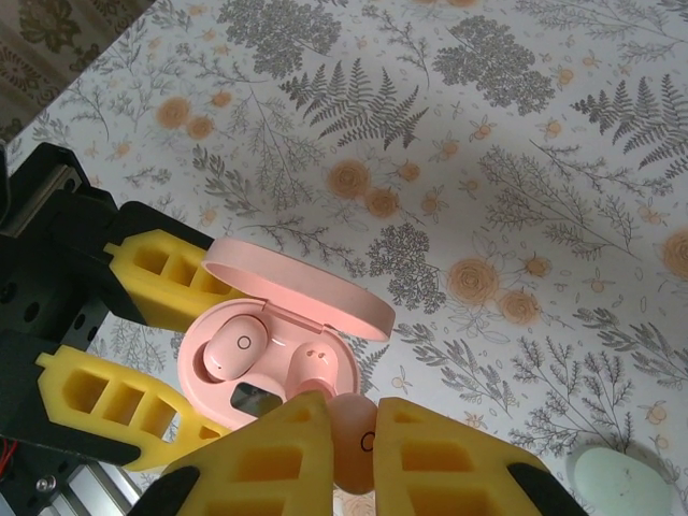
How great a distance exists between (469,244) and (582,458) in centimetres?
17.7

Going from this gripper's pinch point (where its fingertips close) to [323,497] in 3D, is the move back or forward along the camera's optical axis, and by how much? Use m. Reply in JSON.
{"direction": "back", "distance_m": 0.037}

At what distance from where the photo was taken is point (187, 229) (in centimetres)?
14.9

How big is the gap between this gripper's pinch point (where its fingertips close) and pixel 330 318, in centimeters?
4.7

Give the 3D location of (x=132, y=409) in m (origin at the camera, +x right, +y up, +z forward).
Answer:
(-0.065, -0.046, 0.127)

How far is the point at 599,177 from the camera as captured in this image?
1.186 feet

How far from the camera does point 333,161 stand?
40.7 centimetres

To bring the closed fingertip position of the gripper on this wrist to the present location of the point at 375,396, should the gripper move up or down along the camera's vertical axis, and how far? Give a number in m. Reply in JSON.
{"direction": "down", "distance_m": 0.076}

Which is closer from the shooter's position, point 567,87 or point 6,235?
point 6,235

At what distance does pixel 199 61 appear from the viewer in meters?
0.473

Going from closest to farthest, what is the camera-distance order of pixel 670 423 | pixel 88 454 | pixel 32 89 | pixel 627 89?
1. pixel 88 454
2. pixel 670 423
3. pixel 627 89
4. pixel 32 89

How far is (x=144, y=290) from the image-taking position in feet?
0.474

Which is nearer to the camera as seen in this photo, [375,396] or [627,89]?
[375,396]

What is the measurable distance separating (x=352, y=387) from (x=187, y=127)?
1.315 feet

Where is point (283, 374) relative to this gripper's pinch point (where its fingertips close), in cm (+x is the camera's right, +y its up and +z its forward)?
(-2.1, -0.1, 3.9)

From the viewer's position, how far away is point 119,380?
0.123 meters

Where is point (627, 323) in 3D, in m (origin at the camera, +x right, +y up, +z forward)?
(0.219, -0.051, 0.324)

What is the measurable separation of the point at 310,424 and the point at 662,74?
0.468m

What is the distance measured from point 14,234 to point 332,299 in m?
0.104

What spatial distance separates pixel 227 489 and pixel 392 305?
0.304 meters

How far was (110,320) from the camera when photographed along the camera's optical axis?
394 millimetres

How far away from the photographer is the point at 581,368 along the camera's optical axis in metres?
0.320

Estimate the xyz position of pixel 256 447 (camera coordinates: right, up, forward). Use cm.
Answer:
(-1.5, -3.2, 7.0)

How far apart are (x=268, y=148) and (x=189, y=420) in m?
0.337

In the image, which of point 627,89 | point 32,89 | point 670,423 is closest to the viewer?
point 670,423

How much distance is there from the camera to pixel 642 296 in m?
0.328

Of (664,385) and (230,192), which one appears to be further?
(230,192)
